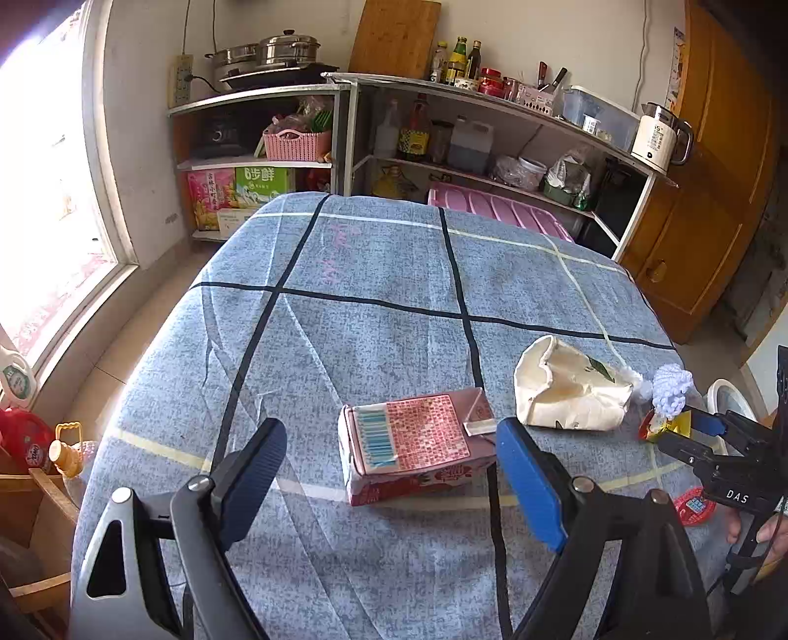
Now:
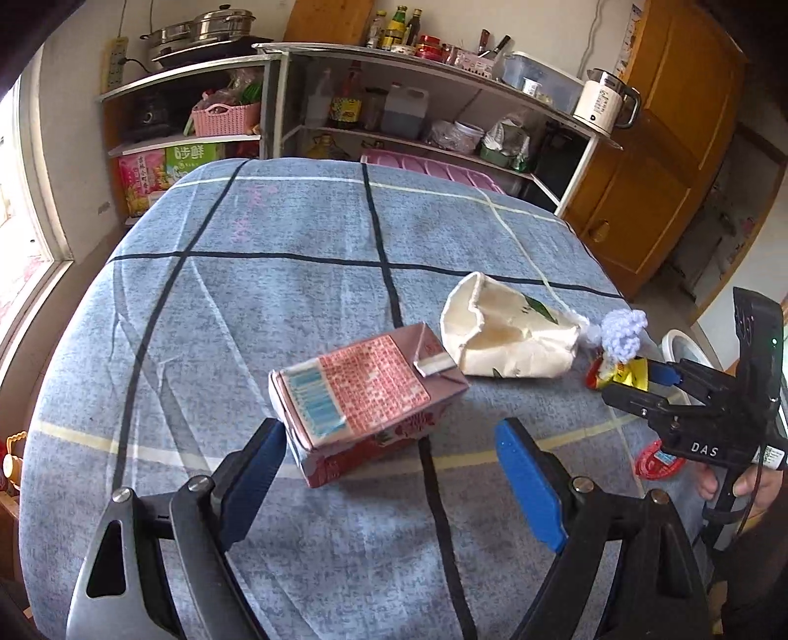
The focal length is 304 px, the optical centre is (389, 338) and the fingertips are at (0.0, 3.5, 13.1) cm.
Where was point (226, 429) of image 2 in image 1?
[322, 460]
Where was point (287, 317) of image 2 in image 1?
[380, 363]
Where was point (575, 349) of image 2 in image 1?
[627, 405]
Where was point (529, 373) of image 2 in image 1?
[586, 426]
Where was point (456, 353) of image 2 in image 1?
[525, 405]
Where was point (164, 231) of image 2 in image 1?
[252, 262]
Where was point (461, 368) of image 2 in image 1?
[529, 419]
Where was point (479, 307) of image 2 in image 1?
[549, 364]
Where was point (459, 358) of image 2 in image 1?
[528, 410]
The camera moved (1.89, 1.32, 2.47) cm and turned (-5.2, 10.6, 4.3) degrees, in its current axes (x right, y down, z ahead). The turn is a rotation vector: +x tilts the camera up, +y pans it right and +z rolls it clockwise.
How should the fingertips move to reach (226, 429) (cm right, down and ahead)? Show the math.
In image 1: (322, 460)
Lens distortion: too large to triangulate
Depth ≈ 12.8 cm
Right of the camera ≈ -7.9 cm
Down from the camera ≈ 4.4 cm
From the fingertips = (right, down, depth) - fingertips = (-7.9, 4.4, 12.8) - (0.0, 3.5, 13.1) = (-7.9, 0.9, -0.3) cm
Between the fingers? no
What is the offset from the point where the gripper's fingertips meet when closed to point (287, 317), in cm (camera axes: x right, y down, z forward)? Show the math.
In image 1: (380, 363)
Lens distortion: too large to triangulate
Depth ≈ 17.9 cm
Right of the camera ≈ -6.2 cm
Down from the camera ≈ -1.3 cm
From the fingertips = (right, down, depth) - fingertips = (-6.2, -1.3, 17.9) - (0.0, 3.5, 13.1) = (-6.2, -4.8, 4.8) cm
Between the fingers? no
